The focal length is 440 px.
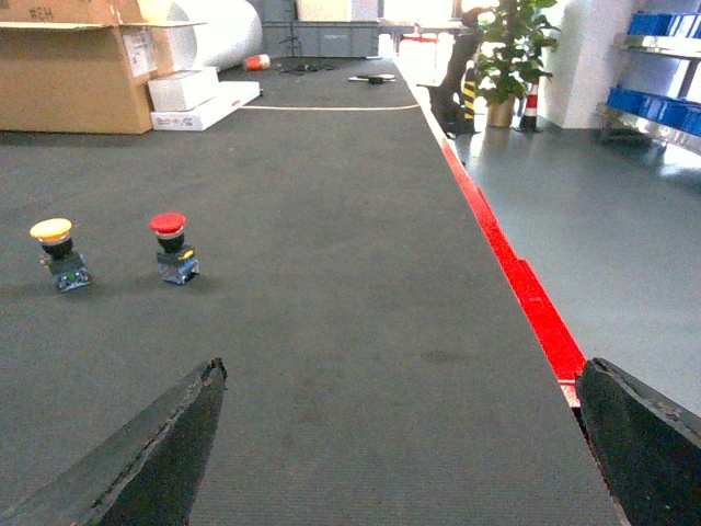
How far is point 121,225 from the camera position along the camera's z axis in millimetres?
675

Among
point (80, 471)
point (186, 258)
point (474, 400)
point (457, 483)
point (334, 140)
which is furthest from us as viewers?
point (334, 140)

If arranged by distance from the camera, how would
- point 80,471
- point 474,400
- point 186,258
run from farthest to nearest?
point 186,258, point 474,400, point 80,471

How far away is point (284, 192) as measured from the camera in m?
0.81

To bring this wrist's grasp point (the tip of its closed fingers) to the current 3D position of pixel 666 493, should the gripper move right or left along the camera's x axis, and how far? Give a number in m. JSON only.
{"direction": "right", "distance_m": 0.045}

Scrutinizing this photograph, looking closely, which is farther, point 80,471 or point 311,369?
point 311,369

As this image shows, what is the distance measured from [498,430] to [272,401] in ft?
0.61

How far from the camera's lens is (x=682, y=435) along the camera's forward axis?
2.97 inches

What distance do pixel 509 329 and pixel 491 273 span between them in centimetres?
11.6

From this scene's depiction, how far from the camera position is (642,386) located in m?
0.10

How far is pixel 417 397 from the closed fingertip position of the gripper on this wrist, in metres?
0.29

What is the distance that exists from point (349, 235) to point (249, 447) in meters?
0.38

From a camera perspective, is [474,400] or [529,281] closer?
[474,400]

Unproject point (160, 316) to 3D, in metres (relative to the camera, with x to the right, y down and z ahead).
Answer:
(-0.212, 0.046, 0.472)

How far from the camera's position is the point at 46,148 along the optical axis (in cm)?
102.8

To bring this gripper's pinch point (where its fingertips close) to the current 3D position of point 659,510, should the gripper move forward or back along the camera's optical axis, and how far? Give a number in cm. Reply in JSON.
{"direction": "back", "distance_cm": 2.3}

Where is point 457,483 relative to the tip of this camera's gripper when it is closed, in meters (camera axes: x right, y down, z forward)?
(0.062, 0.127, 0.211)

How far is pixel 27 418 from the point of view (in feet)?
1.17

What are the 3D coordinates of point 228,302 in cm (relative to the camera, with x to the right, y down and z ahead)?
(-14.5, 3.4, 49.4)

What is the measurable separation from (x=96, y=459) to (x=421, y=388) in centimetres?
34.2

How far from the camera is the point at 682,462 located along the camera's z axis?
7.3 cm

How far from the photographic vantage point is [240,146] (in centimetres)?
105.4

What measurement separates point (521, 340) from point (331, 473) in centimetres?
23.8

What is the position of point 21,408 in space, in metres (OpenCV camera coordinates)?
(-0.279, 0.112, 0.364)

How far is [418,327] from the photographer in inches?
18.22

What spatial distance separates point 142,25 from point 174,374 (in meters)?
1.00
